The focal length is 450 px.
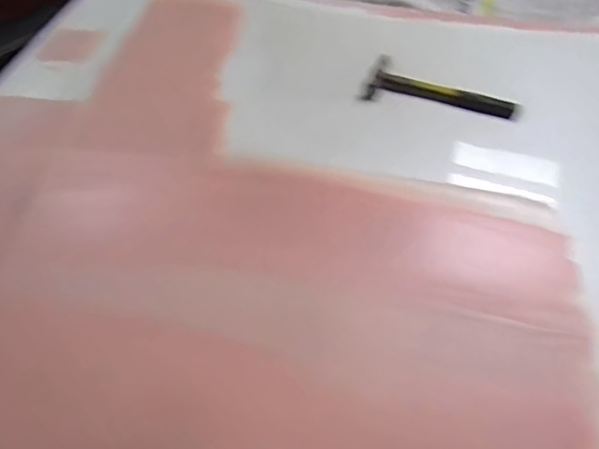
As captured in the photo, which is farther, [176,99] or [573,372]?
[176,99]

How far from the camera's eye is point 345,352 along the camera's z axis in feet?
1.936

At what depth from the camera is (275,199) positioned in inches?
25.05

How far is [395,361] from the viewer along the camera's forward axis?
572mm

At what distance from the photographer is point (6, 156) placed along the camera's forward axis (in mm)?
742

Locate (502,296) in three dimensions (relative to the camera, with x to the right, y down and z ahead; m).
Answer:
(0.260, 0.093, 0.583)

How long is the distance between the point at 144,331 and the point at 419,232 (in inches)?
15.36

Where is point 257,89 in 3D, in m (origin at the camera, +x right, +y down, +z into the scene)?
(-0.080, -0.257, 0.862)

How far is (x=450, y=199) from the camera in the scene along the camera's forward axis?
0.662 meters

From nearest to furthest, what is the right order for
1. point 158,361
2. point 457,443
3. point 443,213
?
point 457,443
point 158,361
point 443,213

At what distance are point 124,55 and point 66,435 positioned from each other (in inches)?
26.62

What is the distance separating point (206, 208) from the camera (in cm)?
65.3

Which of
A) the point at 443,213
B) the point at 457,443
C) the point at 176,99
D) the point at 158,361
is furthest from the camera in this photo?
the point at 176,99

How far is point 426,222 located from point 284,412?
1.046ft

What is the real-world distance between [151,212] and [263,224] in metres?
0.170

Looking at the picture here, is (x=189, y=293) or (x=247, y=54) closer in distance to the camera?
(x=189, y=293)

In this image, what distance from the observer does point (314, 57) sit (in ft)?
2.867

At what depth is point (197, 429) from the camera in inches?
22.13

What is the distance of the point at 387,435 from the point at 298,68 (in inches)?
25.54

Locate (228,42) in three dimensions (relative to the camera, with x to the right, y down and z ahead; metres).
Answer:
(-0.138, -0.358, 0.888)

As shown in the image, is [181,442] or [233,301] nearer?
[181,442]

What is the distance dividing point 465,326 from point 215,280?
33.1cm

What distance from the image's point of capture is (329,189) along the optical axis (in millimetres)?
628
